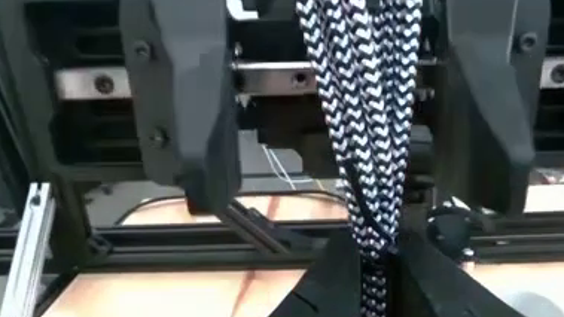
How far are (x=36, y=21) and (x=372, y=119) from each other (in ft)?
0.343

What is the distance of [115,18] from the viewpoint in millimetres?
137

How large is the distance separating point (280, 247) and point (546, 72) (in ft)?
1.305

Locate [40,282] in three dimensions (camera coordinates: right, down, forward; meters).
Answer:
(-0.245, 0.127, 0.512)

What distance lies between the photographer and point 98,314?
18.36 inches

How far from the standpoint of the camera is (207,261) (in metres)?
0.518

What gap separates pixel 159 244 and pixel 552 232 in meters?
0.435

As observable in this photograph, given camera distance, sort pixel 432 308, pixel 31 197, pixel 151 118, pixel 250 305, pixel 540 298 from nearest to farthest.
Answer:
pixel 432 308
pixel 151 118
pixel 540 298
pixel 250 305
pixel 31 197

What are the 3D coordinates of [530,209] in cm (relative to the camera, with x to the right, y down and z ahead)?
(30.2, 6.1, 55.7)

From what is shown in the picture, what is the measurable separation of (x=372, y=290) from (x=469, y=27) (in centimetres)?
7.8

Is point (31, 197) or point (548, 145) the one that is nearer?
point (548, 145)

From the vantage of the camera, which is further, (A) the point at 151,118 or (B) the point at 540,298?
(B) the point at 540,298

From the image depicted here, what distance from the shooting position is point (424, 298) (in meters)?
0.069

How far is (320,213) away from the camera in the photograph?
60.8cm

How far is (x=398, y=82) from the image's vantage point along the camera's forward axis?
0.088 metres

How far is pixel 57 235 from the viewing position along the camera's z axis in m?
0.520

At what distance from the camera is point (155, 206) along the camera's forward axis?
0.658m

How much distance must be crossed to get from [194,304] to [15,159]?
242.3 cm

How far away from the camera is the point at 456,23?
125mm

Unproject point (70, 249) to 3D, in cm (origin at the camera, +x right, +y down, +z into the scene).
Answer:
(-22.2, 9.6, 52.7)

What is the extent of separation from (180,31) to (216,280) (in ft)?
1.348

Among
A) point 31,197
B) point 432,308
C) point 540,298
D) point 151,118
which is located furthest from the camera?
point 31,197

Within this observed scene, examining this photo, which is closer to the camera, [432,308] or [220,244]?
[432,308]
